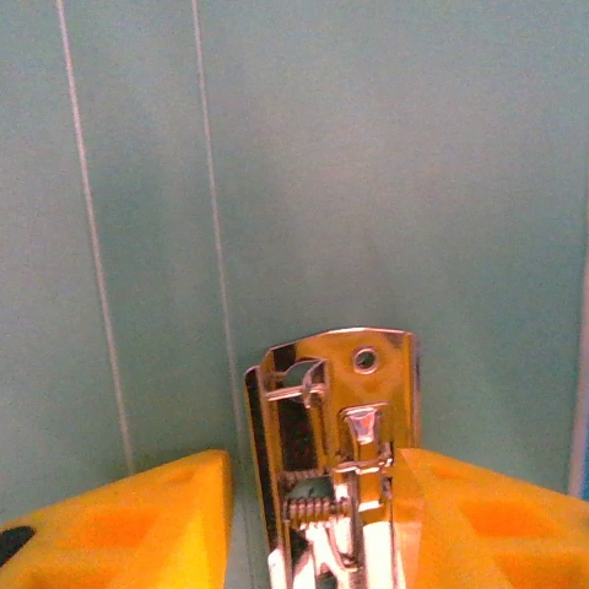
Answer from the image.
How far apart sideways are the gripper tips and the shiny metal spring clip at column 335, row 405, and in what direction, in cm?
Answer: 0.5 cm right
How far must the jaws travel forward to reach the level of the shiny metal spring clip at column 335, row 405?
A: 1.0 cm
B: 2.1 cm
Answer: A
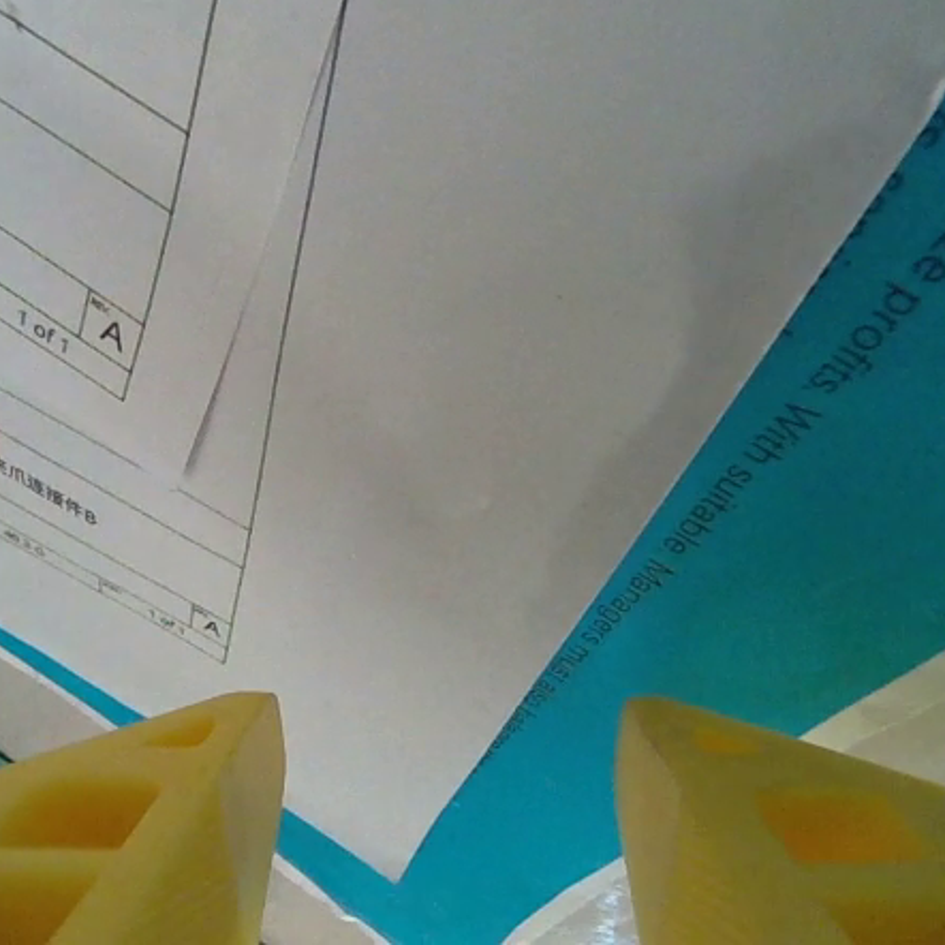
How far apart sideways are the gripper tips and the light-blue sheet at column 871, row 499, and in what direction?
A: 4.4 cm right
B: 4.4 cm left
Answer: A
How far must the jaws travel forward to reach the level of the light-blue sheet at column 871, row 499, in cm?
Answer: 0.7 cm
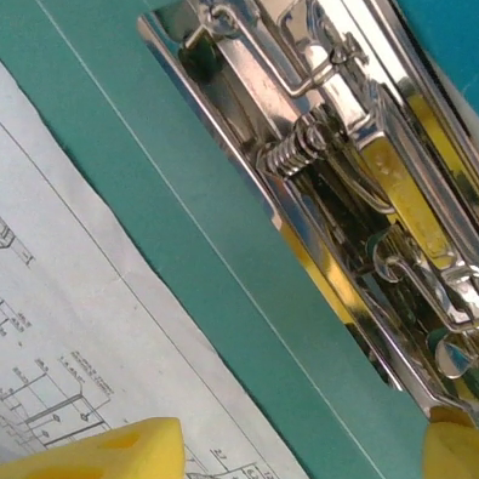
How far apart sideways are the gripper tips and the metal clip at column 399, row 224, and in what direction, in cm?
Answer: 1.5 cm right
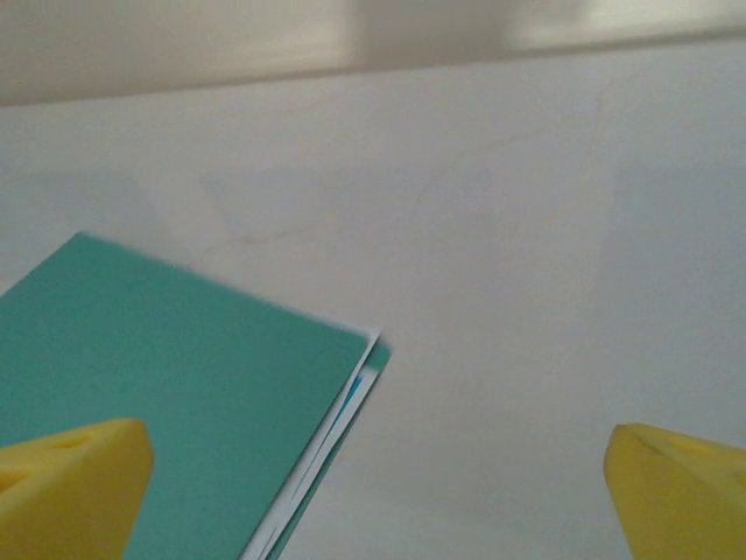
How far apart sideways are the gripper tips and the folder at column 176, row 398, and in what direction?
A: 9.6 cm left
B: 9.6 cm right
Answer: A
